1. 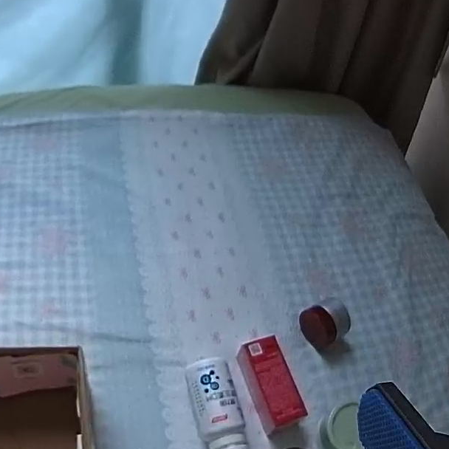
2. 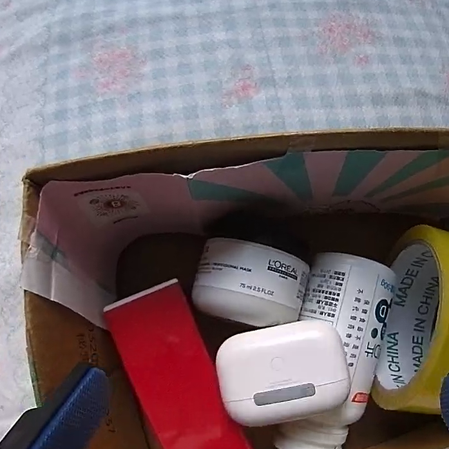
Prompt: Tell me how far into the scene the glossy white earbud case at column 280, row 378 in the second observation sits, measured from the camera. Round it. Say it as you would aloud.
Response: seven inches

